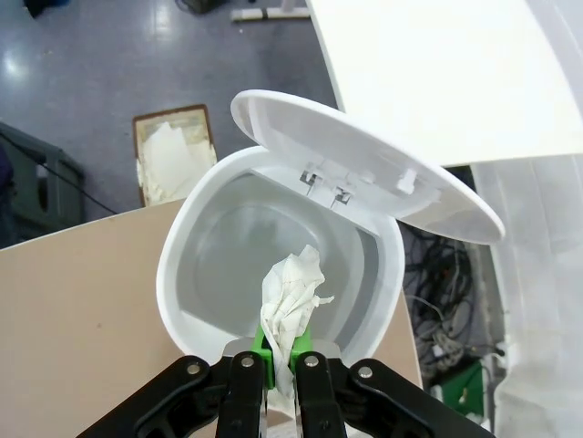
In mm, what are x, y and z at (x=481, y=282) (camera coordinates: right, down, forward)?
(877, 249, 1345)

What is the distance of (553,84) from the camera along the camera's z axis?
47.4 centimetres

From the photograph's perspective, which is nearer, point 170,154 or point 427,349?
point 170,154

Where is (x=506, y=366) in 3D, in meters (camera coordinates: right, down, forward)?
(1.001, 0.643, 1.223)

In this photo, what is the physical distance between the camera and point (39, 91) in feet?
3.443

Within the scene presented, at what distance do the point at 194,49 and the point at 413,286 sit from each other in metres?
1.336

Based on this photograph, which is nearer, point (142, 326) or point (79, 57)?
point (142, 326)

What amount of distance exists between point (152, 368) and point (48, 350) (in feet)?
0.374

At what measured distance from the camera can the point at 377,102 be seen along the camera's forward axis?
0.367m

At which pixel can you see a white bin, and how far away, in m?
(179,275), 0.175 m

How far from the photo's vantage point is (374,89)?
1.211 ft

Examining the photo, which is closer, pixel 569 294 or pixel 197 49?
pixel 569 294

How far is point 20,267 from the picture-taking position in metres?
0.253

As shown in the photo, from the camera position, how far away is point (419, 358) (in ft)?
4.050

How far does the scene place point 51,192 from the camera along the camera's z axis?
0.806 meters

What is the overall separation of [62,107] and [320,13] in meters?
1.221

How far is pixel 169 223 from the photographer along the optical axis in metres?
0.294

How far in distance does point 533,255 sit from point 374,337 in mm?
1272
